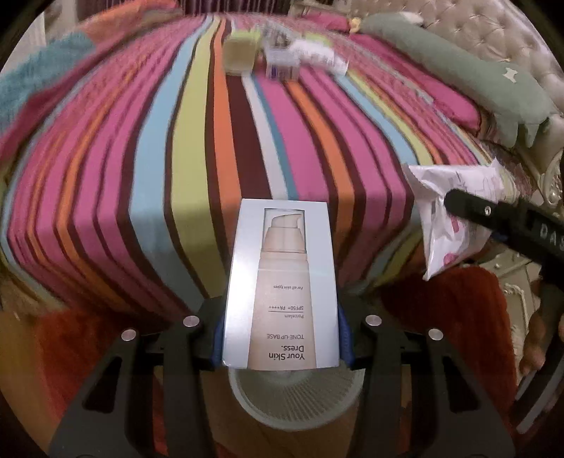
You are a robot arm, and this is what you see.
Input: In this picture, how far from the camera is the cream box at column 282, row 282?
Output: 9.2 centimetres
Input: In this picture, how far from the camera is the bin at column 296, row 401?
Output: 36.2 centimetres
Input: In this picture, how far from the camera is pixel column 461, row 229?
Output: 11.0 centimetres
Input: In this picture, how far from the camera is pixel column 257, row 94?
Output: 22.2 centimetres
